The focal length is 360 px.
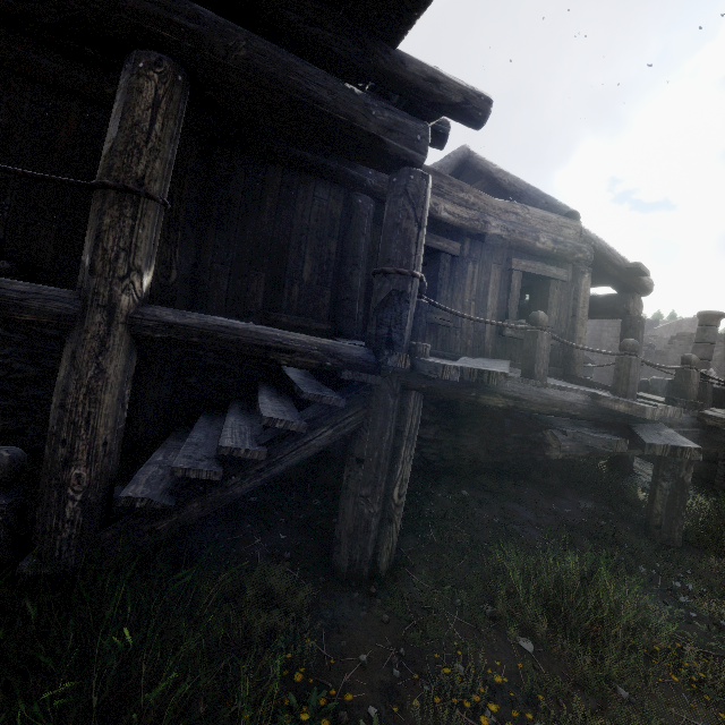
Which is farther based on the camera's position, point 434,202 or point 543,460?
point 543,460

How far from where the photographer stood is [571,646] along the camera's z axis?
9.27ft

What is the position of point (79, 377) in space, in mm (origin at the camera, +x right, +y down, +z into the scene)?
(-1989, 108, 2551)

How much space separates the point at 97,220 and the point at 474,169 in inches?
402

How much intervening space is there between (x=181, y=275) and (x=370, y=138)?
290cm

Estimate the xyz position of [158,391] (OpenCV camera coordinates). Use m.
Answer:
(-2.62, 0.37, 4.64)

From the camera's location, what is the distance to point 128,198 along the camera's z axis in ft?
8.52

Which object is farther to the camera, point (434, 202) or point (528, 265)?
point (528, 265)

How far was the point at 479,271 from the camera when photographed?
21.0ft

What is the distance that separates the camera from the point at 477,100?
342 cm

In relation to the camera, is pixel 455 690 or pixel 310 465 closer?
pixel 455 690

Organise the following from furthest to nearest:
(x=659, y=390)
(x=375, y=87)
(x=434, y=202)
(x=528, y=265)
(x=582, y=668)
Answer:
1. (x=659, y=390)
2. (x=528, y=265)
3. (x=434, y=202)
4. (x=375, y=87)
5. (x=582, y=668)

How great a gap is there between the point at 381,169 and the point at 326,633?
13.4ft

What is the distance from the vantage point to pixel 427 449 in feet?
20.4

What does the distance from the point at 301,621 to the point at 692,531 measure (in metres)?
5.82

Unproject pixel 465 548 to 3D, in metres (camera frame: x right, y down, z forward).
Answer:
(1.15, 2.09, 4.07)

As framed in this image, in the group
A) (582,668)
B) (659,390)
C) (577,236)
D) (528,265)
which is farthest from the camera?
(659,390)

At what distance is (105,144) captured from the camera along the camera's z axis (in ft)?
8.70

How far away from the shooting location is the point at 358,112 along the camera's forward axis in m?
3.16

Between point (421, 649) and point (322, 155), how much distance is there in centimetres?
580

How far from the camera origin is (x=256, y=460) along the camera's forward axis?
304cm

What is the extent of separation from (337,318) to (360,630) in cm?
381

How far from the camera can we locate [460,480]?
589cm
